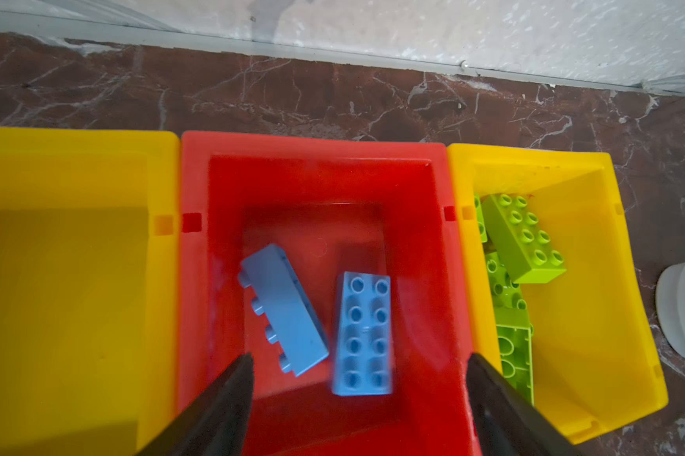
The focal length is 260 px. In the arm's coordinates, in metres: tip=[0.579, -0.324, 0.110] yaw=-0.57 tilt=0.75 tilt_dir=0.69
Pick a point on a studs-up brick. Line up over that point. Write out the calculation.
Studs-up brick: pixel (364, 331)
Spot straight below the gripper: (332, 340)
Gap right in the picture ≈ 0.018 m
Gap up in the picture ≈ 0.003 m
Picture right, in the arm's axes = (cos(yaw), sin(yaw)) = (cos(-0.57), sin(-0.57)) = (0.842, -0.540)
Picture up, in the arm's axes = (-sin(yaw), cos(yaw)) = (0.540, 0.842)
Move = gap right × picture right + gap up × picture up = 0.018 × (0.842, -0.540) + 0.003 × (0.540, 0.842) = (0.017, -0.007) m
Target = tip + move = (0.579, -0.324) + (0.017, -0.007) = (0.596, -0.331) m
Distance to move = √(0.017² + (-0.007)²) = 0.018 m
Lined up to begin with (within 0.02 m)? 0.018 < 0.02, so yes
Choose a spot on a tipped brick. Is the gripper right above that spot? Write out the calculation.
Tipped brick: pixel (285, 308)
Spot straight below the gripper: (332, 340)
Gap right in the picture ≈ -0.026 m
Gap up in the picture ≈ 0.017 m
Picture right, in the arm's axes = (cos(yaw), sin(yaw)) = (cos(-0.57), sin(-0.57)) = (0.842, -0.540)
Picture up, in the arm's axes = (-sin(yaw), cos(yaw)) = (0.540, 0.842)
Move = gap right × picture right + gap up × picture up = -0.026 × (0.842, -0.540) + 0.017 × (0.540, 0.842) = (-0.013, 0.028) m
Target = tip + move = (0.579, -0.324) + (-0.013, 0.028) = (0.566, -0.296) m
Distance to move = √((-0.013)² + 0.028²) = 0.031 m
Lined up (within 0.02 m)? 0.031 ≥ 0.02, so no
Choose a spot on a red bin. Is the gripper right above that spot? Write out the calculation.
Red bin: pixel (310, 148)
Spot straight below the gripper: (332, 340)
Gap right in the picture ≈ -0.020 m
Gap up in the picture ≈ 0.082 m
Picture right, in the arm's axes = (cos(yaw), sin(yaw)) = (cos(-0.57), sin(-0.57)) = (0.842, -0.540)
Picture up, in the arm's axes = (-sin(yaw), cos(yaw)) = (0.540, 0.842)
Move = gap right × picture right + gap up × picture up = -0.020 × (0.842, -0.540) + 0.082 × (0.540, 0.842) = (0.027, 0.080) m
Target = tip + move = (0.579, -0.324) + (0.027, 0.080) = (0.606, -0.244) m
Distance to move = √(0.027² + 0.080²) = 0.084 m
Lined up (within 0.02 m)? 0.084 ≥ 0.02, so no
